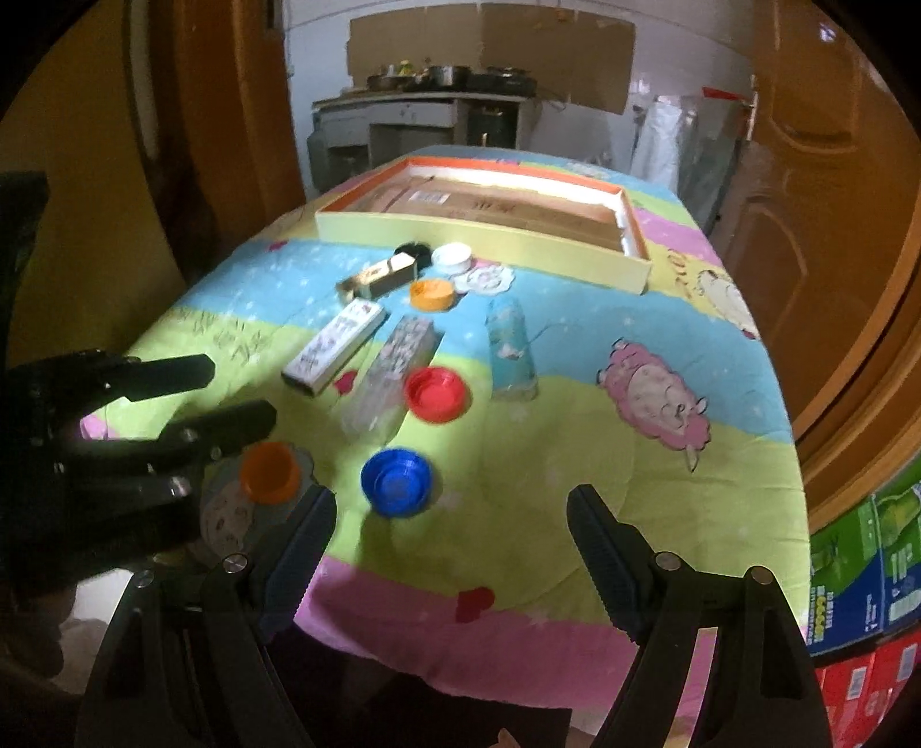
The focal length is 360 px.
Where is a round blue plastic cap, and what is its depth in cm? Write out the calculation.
Location: (396, 481)
Edge pixels: (397, 448), (397, 518)
Apparent span = 518 - 448 = 70 px
True span ≈ 3.1 cm
Distance from the camera = focal length * true span / apparent span = 360 * 3.1 / 70 = 15.9 cm
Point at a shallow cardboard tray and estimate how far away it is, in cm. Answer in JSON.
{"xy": [484, 236], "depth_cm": 26.2}
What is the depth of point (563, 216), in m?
0.342
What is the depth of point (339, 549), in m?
0.136
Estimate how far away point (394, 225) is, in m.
0.276
